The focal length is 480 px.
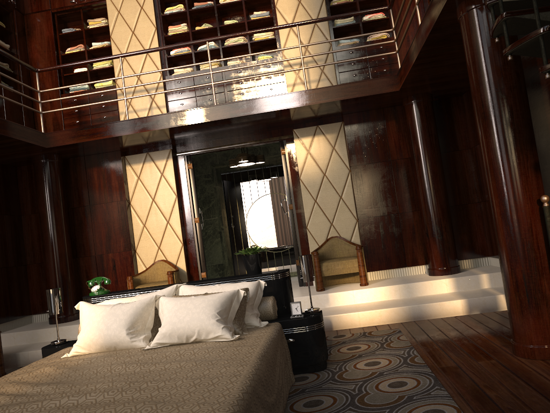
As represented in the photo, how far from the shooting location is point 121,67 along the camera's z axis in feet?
17.0

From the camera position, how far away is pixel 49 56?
6.08 meters

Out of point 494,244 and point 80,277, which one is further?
point 80,277

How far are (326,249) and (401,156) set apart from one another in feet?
4.45

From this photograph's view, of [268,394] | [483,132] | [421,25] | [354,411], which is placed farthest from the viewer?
[421,25]

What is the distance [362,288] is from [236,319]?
7.56ft

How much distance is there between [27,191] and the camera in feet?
19.3

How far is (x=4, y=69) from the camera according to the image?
225 inches

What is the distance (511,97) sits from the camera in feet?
9.30

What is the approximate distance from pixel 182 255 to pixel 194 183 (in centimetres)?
91

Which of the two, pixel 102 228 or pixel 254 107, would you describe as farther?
pixel 102 228

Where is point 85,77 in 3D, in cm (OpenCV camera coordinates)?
(-250, -171, 629)

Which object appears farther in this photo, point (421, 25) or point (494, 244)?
point (494, 244)

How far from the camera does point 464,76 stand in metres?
4.62

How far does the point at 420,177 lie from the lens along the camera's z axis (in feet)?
16.6

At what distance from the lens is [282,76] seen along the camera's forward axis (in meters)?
5.77

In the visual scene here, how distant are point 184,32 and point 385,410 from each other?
5154 millimetres

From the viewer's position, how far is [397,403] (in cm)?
238

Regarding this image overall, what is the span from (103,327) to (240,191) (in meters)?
5.02

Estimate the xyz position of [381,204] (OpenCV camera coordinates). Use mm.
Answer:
(1206, -27, 5414)

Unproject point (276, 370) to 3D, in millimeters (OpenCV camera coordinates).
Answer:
(10, 863, 2505)

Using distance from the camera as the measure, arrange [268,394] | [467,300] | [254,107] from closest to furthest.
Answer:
[268,394], [467,300], [254,107]

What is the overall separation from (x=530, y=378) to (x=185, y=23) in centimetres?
538
